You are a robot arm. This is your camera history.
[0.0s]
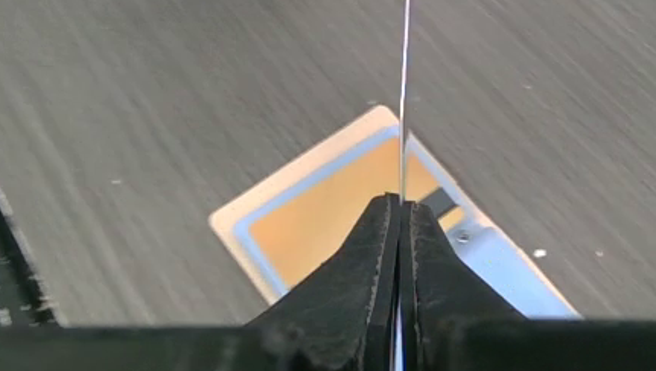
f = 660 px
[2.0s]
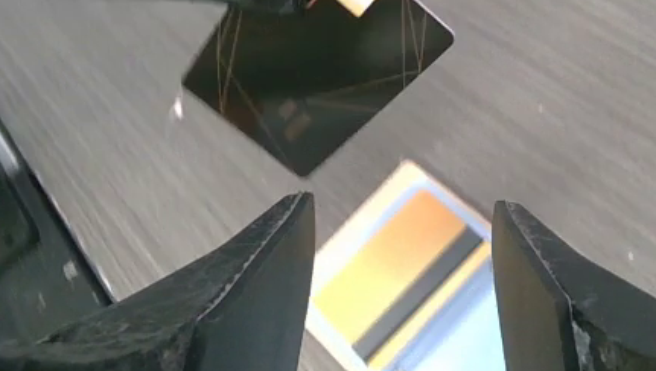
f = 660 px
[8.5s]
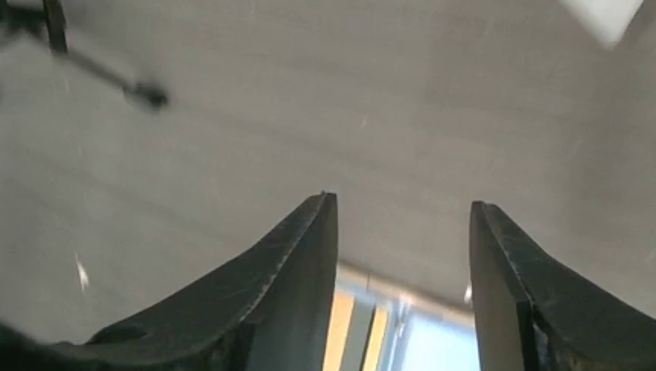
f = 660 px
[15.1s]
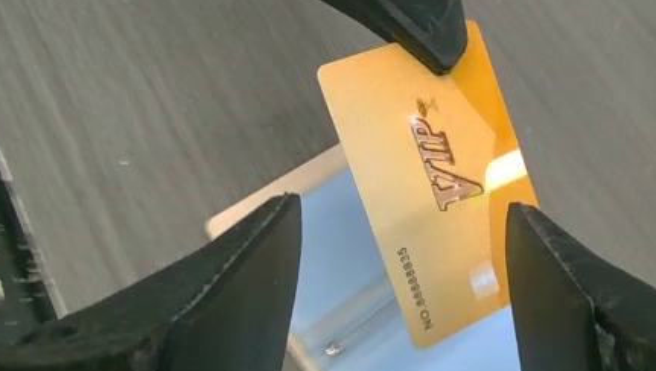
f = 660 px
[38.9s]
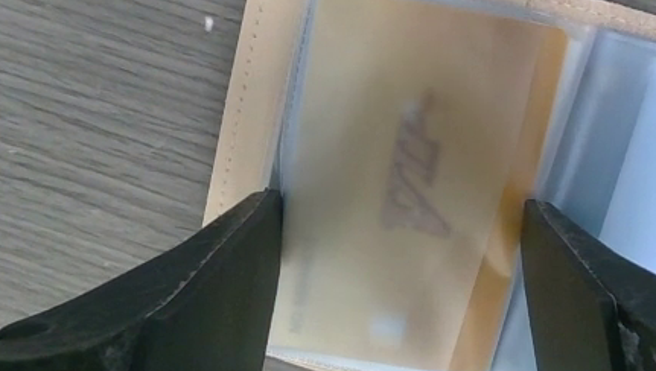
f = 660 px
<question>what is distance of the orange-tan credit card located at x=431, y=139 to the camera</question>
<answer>The depth is 14.4 cm.</answer>
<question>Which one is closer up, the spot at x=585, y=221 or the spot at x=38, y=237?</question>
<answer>The spot at x=585, y=221, it seems.</answer>
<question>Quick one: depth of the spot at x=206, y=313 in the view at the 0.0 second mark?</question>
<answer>Approximately 29.5 cm.</answer>
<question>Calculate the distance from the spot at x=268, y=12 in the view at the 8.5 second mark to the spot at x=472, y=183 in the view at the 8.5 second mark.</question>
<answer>Approximately 15.0 cm.</answer>
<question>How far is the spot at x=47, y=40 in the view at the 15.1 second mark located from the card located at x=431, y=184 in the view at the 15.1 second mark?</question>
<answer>23.8 cm or so.</answer>
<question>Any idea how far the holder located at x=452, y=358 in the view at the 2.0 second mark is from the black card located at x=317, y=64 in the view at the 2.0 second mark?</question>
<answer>Roughly 18.1 cm.</answer>
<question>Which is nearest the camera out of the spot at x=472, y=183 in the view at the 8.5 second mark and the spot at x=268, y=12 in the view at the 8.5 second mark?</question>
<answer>Pretty sure it's the spot at x=472, y=183 in the view at the 8.5 second mark.</answer>
